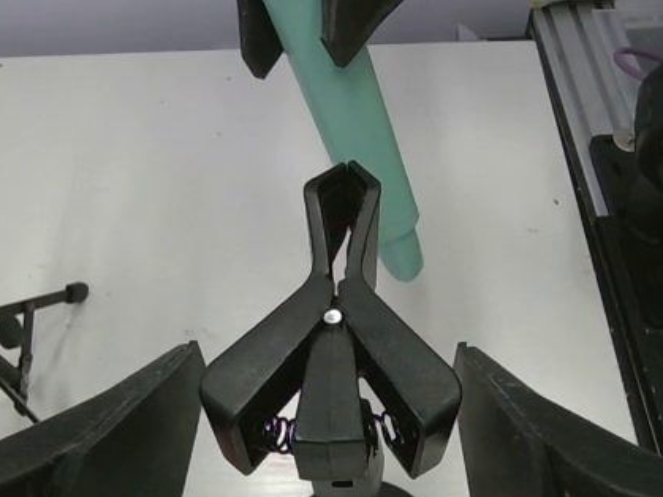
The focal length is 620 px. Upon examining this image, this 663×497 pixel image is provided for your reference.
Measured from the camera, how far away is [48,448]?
8.6 cm

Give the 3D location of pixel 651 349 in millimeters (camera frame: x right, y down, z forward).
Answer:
(241, 76, 452)

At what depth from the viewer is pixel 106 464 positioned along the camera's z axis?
0.094 meters

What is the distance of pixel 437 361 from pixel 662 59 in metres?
0.643

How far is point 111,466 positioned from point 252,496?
34.2 cm

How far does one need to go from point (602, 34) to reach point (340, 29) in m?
0.540

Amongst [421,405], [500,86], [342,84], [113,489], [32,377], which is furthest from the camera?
[500,86]

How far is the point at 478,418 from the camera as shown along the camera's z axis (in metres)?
0.120

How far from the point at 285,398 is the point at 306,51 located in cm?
17.0

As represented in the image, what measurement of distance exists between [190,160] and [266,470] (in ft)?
0.996

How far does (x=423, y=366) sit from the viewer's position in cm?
12.4

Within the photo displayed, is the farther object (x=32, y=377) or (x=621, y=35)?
(x=621, y=35)

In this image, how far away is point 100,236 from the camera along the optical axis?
0.544 metres

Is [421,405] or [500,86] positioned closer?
[421,405]

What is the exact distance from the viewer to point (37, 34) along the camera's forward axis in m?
0.712

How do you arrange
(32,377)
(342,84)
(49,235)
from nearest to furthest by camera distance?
(342,84) → (32,377) → (49,235)

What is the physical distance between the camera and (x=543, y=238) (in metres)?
0.518

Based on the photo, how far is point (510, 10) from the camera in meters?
0.699

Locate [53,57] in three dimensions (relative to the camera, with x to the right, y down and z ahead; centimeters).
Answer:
(-30.1, -20.6, 69.0)

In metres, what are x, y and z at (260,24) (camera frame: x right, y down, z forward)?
(-0.029, -0.092, 0.261)

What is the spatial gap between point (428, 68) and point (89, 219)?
0.364 metres

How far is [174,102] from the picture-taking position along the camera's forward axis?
63.9cm
